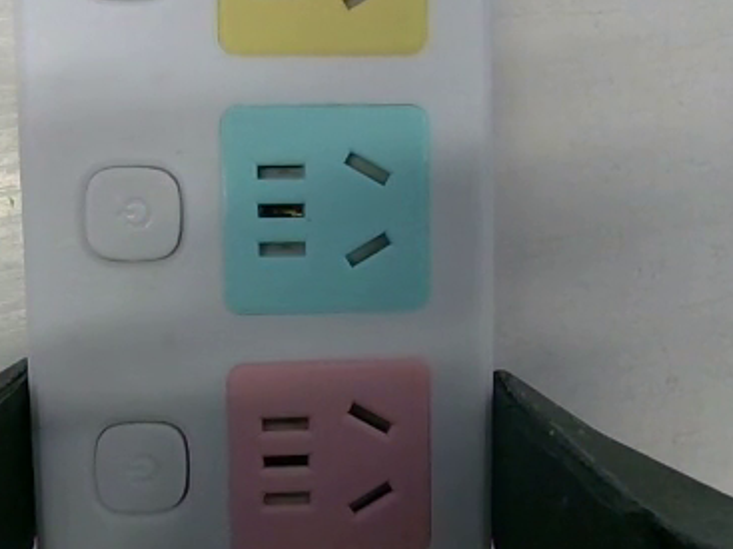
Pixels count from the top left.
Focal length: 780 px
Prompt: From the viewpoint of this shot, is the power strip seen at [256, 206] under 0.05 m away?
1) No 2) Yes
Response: 1

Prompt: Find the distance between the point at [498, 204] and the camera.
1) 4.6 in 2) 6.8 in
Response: 2

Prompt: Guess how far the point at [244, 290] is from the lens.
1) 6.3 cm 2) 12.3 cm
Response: 2

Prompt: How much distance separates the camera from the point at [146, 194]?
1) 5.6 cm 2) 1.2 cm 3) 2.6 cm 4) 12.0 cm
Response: 4

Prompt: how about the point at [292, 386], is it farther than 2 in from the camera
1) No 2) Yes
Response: 2

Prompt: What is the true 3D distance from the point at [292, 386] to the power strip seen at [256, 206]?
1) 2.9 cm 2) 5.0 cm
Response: 1

